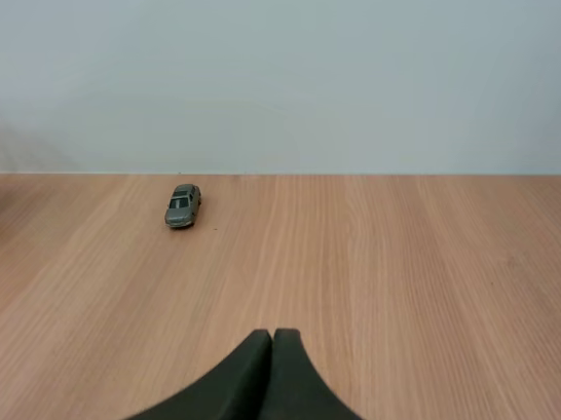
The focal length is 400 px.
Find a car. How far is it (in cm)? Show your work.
Location: (185, 202)
Endpoints: (169, 201), (197, 211)
Size in pixels = √((197 − 169)² + (211 − 201)²) = 30 px
Actual size ≈ 2.9 cm
Depth = focal length × actual size ÷ size in pixels = 400 × 2.9 ÷ 30 = 38.7 cm
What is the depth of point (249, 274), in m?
0.337
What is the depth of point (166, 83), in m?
0.429
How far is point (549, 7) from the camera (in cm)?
38.1
